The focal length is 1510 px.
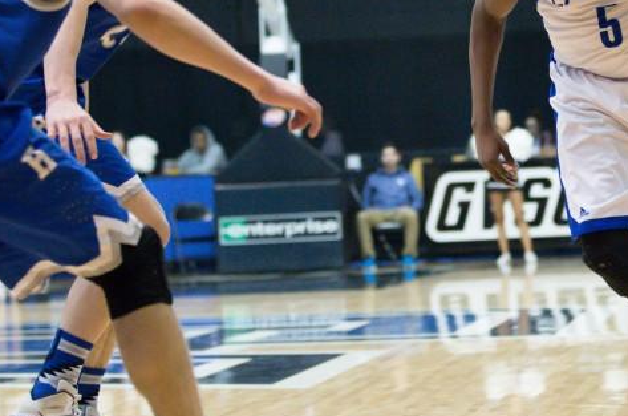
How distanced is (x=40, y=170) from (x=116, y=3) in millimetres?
392

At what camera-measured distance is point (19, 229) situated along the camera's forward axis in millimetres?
3103

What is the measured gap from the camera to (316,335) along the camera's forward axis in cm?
842

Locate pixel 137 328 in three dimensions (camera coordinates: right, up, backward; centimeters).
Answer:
(-36, -25, -315)

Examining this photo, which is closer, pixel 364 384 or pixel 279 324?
pixel 364 384

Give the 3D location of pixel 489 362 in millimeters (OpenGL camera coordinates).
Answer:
(771, -678, -6633)

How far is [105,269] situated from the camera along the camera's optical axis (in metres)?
3.12

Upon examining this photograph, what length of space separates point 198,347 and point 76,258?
16.5ft

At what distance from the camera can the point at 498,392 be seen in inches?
220

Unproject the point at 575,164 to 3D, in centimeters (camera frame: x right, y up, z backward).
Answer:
(83, 14, -473)

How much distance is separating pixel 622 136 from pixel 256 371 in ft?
8.18

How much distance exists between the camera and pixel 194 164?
18112mm

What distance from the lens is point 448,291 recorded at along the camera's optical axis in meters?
11.6

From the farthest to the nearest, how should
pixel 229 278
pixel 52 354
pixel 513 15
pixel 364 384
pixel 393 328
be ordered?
pixel 513 15
pixel 229 278
pixel 393 328
pixel 364 384
pixel 52 354

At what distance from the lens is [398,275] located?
1395 cm

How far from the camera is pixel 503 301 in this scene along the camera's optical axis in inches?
407

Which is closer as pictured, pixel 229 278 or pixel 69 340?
pixel 69 340

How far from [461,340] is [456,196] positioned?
8.41 m

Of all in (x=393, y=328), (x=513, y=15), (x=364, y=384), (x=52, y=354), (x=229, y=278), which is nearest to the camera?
(x=52, y=354)

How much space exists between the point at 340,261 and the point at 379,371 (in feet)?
28.3

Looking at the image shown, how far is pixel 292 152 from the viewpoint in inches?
602

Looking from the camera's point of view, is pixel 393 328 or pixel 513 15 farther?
pixel 513 15

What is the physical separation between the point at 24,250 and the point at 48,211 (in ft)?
0.44
